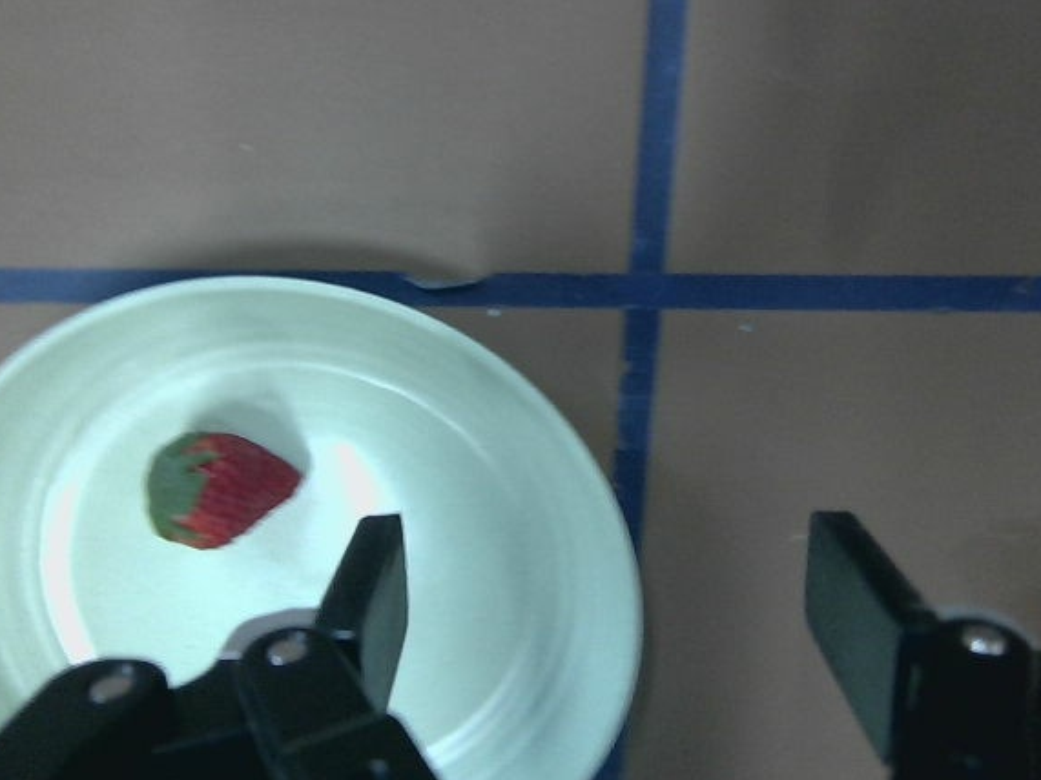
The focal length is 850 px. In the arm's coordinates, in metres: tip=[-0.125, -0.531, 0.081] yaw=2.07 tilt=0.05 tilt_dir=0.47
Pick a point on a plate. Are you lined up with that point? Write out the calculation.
Plate: at (407, 420)
Going straight down, the gripper lands at: (593, 411)
Offset right in the picture ≈ -0.050 m
Offset up in the picture ≈ 0.000 m
Picture right, in the arm's axes = (cos(yaw), sin(yaw)) = (cos(2.07), sin(2.07)) = (-0.479, 0.878)
Picture up, in the arm's axes = (-sin(yaw), cos(yaw)) = (-0.878, -0.479)
Move = offset right × picture right + offset up × picture up = -0.050 × (-0.479, 0.878) + 0.000 × (-0.878, -0.479) = (0.024, -0.044) m
Goal = tip + move = (-0.125, -0.531) + (0.024, -0.044) = (-0.101, -0.575) m
Length of the move = √(0.024² + (-0.044)²) = 0.050 m
Lined up (within 0.02 m)? 0.050 ≥ 0.02, so no
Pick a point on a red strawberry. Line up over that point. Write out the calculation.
Red strawberry: at (212, 483)
Going straight down, the gripper lands at: (593, 411)
Offset right in the picture ≈ -0.096 m
Offset up in the picture ≈ -0.008 m
Picture right, in the arm's axes = (cos(yaw), sin(yaw)) = (cos(2.07), sin(2.07)) = (-0.479, 0.878)
Picture up, in the arm's axes = (-sin(yaw), cos(yaw)) = (-0.878, -0.479)
Move = offset right × picture right + offset up × picture up = -0.096 × (-0.479, 0.878) + (-0.008) × (-0.878, -0.479) = (0.053, -0.080) m
Goal = tip + move = (-0.125, -0.531) + (0.053, -0.080) = (-0.072, -0.611) m
Length of the move = √(0.053² + (-0.080)²) = 0.096 m
Already lined up (within 0.02 m)? 0.096 ≥ 0.02, so no
